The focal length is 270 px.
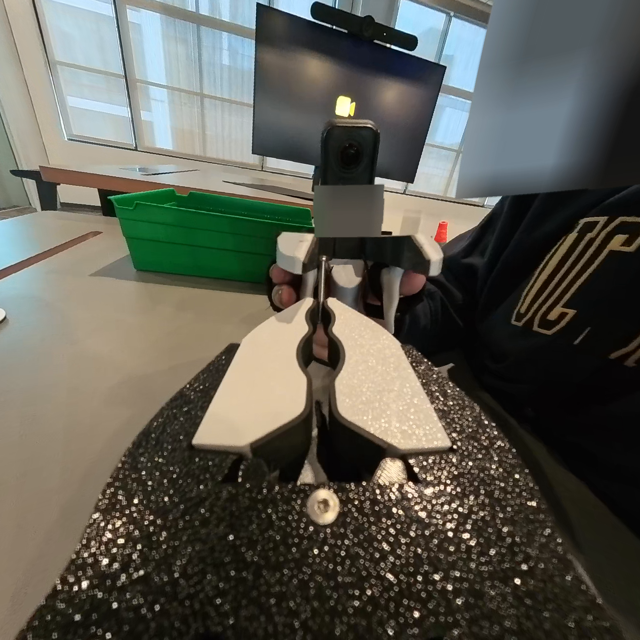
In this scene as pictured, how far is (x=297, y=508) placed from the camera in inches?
1.95

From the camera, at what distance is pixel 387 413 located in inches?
2.83

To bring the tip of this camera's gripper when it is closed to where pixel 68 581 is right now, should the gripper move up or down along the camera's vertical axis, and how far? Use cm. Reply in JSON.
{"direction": "down", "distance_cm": 5.2}

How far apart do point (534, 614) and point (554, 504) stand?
0.694 feet

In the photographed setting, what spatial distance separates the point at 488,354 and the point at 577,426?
10.0cm

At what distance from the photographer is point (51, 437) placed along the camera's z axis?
6.72 inches

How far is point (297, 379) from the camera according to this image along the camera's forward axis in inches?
3.22

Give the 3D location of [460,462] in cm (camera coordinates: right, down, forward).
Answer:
(3.2, 3.2, 6.1)

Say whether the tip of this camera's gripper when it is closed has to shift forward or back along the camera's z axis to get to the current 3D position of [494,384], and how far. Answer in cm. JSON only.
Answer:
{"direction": "forward", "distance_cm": 11.7}

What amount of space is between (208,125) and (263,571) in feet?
14.134

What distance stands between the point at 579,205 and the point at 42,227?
819 millimetres

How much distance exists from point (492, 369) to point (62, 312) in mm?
450

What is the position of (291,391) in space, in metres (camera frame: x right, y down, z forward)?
(-0.008, 0.021, 0.078)

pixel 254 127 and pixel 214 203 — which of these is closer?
pixel 214 203

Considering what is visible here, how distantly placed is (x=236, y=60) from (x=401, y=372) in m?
4.348

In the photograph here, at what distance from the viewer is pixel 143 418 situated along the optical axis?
0.194 metres

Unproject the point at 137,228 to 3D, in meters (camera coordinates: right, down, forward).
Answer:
(-0.255, -0.128, 0.374)

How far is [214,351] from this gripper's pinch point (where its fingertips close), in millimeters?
172

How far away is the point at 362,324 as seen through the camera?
107mm

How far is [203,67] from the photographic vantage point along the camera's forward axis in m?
3.064

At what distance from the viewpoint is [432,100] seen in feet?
8.125

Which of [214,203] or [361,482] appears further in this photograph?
[214,203]

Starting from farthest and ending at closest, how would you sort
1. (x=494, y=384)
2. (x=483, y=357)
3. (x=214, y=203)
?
(x=214, y=203) > (x=483, y=357) > (x=494, y=384)

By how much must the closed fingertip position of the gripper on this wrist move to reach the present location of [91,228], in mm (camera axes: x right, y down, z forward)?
(-486, -185, 426)

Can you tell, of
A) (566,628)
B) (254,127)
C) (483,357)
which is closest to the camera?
(566,628)

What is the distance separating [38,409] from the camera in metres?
0.186
